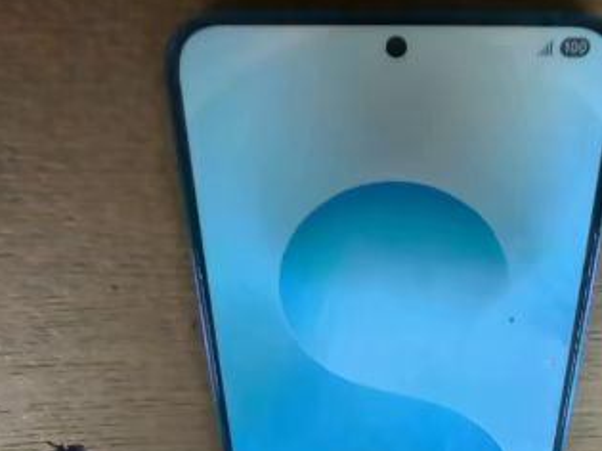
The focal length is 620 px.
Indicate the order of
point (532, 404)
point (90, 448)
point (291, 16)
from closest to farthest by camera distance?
1. point (291, 16)
2. point (532, 404)
3. point (90, 448)

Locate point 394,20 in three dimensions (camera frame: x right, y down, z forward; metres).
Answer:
(0.015, -0.032, 0.099)

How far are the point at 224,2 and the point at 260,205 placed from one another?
0.115ft

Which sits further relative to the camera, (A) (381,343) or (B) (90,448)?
(B) (90,448)

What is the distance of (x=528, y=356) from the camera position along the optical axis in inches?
4.67

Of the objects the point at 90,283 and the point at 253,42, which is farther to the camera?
the point at 90,283

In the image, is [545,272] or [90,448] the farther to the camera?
[90,448]

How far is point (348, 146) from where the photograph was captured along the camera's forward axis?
4.24 inches

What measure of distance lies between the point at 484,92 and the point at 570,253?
3.4 cm

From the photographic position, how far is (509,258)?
0.111 m

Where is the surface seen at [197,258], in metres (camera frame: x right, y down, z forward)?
(-0.019, 0.006, 0.120)

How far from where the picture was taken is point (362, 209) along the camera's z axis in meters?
0.111

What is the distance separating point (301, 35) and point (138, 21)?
0.032 metres

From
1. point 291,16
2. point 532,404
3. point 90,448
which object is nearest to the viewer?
point 291,16

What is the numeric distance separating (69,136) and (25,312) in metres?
0.042

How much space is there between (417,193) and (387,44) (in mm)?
26

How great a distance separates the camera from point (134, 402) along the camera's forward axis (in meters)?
0.148

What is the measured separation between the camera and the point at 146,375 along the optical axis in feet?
0.475

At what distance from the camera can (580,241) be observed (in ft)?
0.356

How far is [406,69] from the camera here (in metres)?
0.101

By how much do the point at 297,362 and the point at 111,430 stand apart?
55 millimetres

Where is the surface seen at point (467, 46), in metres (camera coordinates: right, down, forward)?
(0.027, -0.028, 0.098)

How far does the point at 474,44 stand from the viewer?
9.8 centimetres
